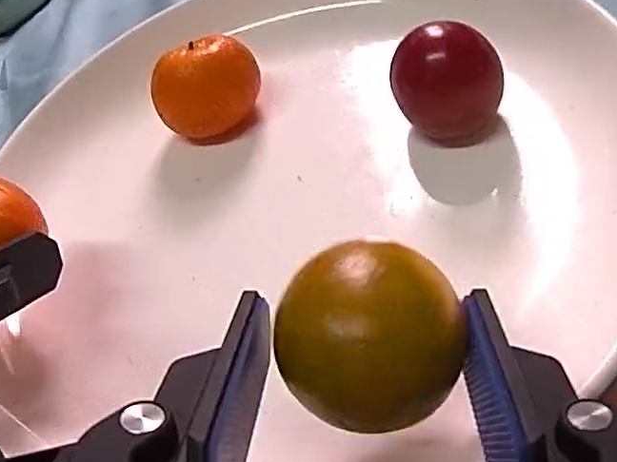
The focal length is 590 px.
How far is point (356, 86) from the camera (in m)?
0.238
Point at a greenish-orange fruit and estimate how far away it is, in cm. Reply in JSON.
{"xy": [369, 336], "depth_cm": 9.9}
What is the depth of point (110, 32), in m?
0.350
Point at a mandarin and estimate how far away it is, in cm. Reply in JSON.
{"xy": [205, 87], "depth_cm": 21.8}
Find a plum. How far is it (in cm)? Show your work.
Pixel: (447, 81)
Edge pixels: (447, 20), (447, 146)
Apparent size = 146 - 20 = 126 px
True size ≈ 4.3 cm
Depth = focal length × true size / apparent size = 590 × 4.3 / 126 = 20.1 cm
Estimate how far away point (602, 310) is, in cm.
12.3
